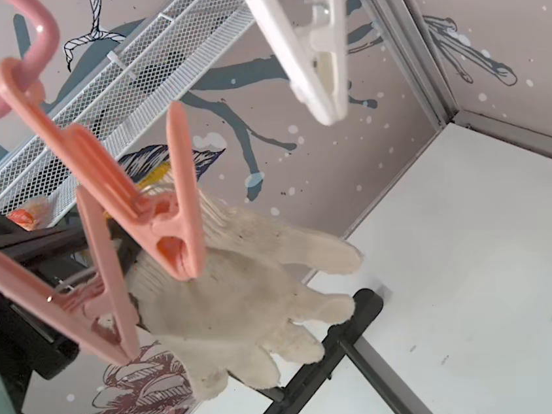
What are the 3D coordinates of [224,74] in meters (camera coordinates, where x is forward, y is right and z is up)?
(0.574, -0.062, 0.159)

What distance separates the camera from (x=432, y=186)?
0.595 metres

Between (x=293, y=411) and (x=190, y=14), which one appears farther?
(x=293, y=411)

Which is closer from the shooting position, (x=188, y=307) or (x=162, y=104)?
(x=188, y=307)

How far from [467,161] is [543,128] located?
0.335ft

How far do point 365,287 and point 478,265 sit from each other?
151 millimetres

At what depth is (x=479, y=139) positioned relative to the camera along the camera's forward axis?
0.584 meters

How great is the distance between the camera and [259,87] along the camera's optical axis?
0.596m

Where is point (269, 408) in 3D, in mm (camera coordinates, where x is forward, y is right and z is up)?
(532, -4, -223)

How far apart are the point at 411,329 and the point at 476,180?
204 millimetres

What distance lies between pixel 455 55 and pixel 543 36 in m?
0.156

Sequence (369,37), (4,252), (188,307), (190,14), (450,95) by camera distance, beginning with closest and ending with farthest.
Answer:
(4,252) < (188,307) < (190,14) < (369,37) < (450,95)

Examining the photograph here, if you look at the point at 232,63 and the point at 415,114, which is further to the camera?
the point at 415,114

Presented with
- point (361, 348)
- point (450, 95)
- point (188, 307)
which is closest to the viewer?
point (188, 307)

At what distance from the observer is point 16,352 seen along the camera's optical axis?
244 millimetres

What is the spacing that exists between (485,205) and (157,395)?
1.803 ft

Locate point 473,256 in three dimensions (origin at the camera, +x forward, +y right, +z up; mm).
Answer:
(489, 231, -54)

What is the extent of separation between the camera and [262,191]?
65.4cm

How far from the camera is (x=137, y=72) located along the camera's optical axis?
0.499 metres

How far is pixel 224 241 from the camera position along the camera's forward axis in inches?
10.89

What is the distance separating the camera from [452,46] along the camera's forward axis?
585 mm

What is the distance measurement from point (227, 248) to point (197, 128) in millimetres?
337

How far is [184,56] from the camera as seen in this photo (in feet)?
1.655
